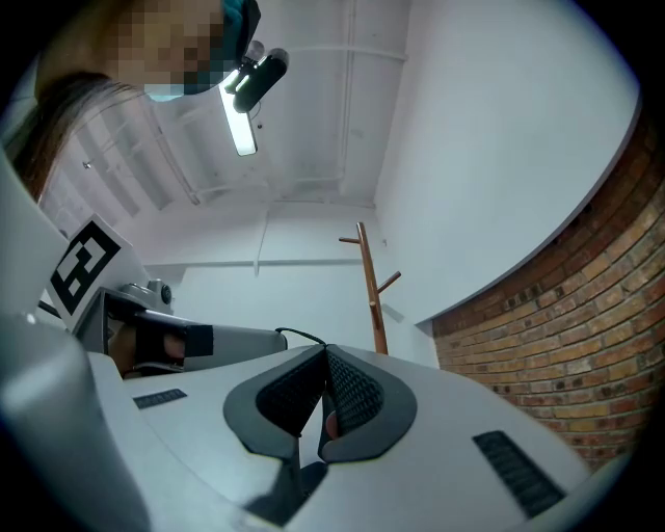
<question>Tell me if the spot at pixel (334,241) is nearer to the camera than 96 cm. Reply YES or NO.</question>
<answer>NO</answer>
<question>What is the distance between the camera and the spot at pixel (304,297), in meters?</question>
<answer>1.367 m, roughly.</answer>
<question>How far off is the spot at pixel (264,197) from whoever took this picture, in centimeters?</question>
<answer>Maybe 208.3 cm.</answer>
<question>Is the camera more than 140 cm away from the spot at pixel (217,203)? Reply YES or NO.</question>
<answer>YES</answer>
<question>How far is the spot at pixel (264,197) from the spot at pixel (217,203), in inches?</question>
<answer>That's roughly 32.0 in.</answer>
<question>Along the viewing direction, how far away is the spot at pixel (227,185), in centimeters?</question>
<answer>Approximately 184.8 cm.</answer>
